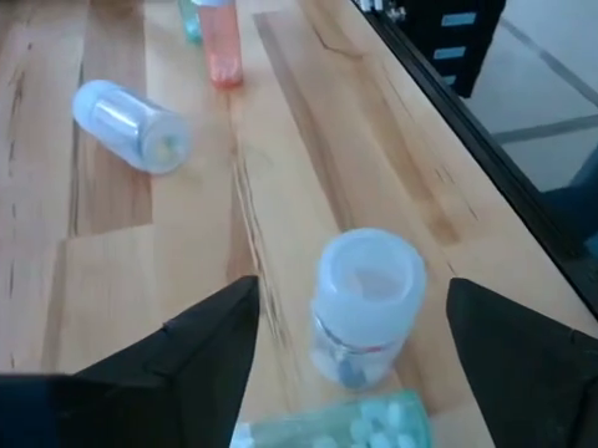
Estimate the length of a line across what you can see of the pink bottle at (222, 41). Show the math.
Physical size ≈ 2.3 cm
Edges: (203, 45), (239, 38)
Apparent size = √((239 - 203)² + (45 - 38)²) = 37 px
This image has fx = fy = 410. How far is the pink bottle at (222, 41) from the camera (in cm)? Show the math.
Depth = focal length · physical size / apparent size = 410 · 2.3 / 37 = 25.5 cm
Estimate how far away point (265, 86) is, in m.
0.28
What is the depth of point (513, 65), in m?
1.82
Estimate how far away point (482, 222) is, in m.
0.21
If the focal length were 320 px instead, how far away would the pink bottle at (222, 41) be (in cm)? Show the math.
Depth = focal length · physical size / apparent size = 320 · 2.3 / 37 = 19.9 cm
